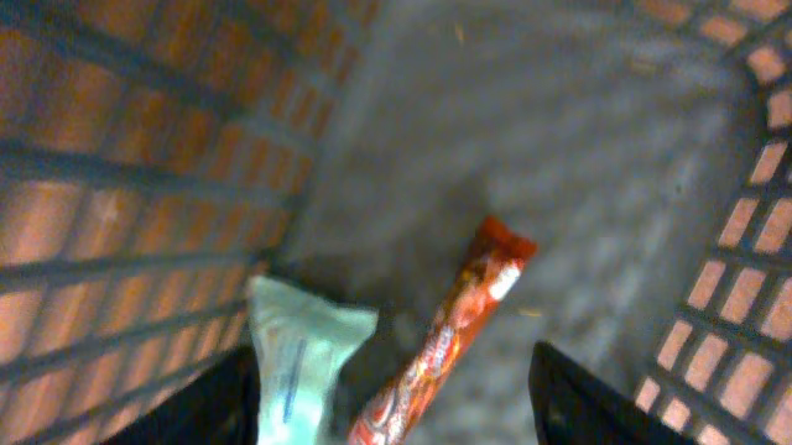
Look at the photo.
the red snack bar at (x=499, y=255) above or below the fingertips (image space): Above
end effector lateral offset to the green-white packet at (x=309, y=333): 5.2 centimetres to the left
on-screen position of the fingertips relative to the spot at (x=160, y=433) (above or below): Above
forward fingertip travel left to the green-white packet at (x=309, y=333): 11.8 centimetres
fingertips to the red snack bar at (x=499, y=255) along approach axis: 14.0 centimetres
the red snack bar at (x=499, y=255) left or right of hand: Right
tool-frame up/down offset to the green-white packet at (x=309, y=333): 9.3 centimetres down
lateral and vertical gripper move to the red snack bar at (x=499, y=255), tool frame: 6.2 centimetres to the right, then 5.2 centimetres down
